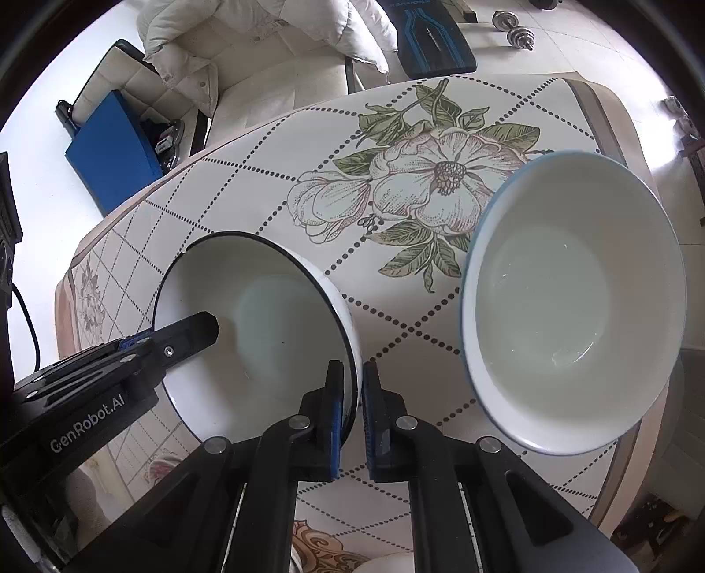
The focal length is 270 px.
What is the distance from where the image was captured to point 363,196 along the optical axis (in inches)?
5.87

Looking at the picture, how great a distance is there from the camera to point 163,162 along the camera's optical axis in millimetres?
603

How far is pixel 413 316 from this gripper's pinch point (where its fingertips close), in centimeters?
4.5

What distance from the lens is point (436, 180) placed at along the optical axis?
13.6cm

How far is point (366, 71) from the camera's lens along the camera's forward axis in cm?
50.0

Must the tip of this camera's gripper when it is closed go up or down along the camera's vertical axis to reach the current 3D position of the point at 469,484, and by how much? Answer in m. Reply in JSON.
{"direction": "down", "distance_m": 0.018}

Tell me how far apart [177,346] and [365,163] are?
0.472 feet

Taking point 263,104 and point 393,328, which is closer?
point 393,328

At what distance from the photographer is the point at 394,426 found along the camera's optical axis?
7.6 centimetres

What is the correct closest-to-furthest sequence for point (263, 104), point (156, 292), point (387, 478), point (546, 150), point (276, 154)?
point (387, 478) → point (546, 150) → point (276, 154) → point (156, 292) → point (263, 104)

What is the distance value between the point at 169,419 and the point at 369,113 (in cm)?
33.0

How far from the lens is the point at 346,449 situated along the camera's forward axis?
0.524 ft

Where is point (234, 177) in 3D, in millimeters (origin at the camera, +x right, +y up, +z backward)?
(-88, 92, -179)

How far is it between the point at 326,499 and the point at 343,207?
20.8 cm

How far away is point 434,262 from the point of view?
0.454 feet

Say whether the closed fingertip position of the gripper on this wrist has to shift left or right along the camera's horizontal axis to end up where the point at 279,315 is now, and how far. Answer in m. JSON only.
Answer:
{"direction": "left", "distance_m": 0.041}

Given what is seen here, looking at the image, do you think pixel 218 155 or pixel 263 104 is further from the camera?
pixel 263 104

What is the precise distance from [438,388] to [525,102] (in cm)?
18.9

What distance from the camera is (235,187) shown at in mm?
178

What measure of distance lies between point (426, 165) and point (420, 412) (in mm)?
141

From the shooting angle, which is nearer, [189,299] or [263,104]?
[189,299]

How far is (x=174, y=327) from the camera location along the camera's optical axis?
114 millimetres

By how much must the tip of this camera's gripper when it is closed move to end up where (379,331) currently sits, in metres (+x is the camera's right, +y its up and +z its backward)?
(0.015, 0.018, -0.021)

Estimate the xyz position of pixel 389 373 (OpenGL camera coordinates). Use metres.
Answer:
(0.023, -0.042, -0.149)

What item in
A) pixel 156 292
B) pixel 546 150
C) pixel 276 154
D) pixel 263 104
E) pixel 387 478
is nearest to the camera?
pixel 387 478

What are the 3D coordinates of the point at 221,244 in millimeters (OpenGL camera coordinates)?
(-55, 23, -106)

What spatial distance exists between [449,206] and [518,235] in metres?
0.042
